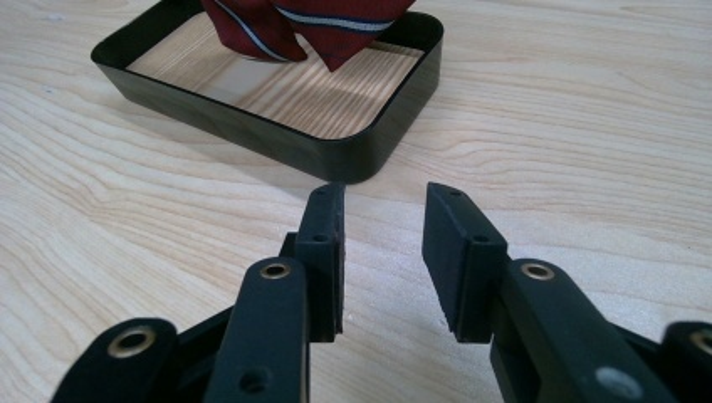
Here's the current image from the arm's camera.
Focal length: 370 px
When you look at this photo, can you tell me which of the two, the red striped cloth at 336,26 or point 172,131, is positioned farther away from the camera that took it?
point 172,131
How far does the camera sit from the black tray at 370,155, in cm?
It's about 15.7 centimeters away.
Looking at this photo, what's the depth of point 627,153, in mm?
That's 157 millimeters.
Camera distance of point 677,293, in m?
About 0.123 meters from the camera.
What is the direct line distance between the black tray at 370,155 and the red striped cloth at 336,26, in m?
About 0.062 meters, straight-line.
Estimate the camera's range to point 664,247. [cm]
13.2 centimeters or so.
